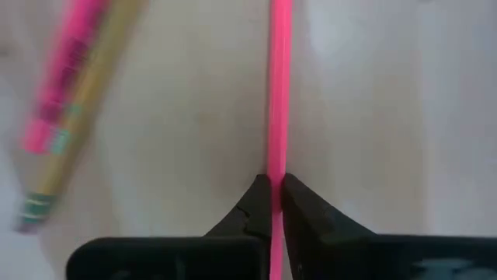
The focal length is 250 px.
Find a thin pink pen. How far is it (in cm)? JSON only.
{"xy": [280, 55], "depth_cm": 9.6}
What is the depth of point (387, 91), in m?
0.10
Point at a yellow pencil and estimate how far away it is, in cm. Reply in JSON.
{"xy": [94, 78], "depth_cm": 9.5}
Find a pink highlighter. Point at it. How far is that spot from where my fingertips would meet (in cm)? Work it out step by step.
Where the fingertips would meet: at (273, 185), depth: about 10.9 cm
Pink highlighter: at (83, 20), depth: about 9.1 cm
Forward = object depth - fingertip depth = 9.1 - 10.9 = -1.8 cm
Right of the fingertips: about -7.1 cm
Down from the fingertips: about -6.3 cm
Straight-line distance = sqrt(forward^2 + right^2 + down^2) = sqrt((-1.8)^2 + (-7.1)^2 + (-6.3)^2) = 9.7 cm
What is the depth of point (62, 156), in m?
0.10
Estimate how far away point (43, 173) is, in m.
0.10
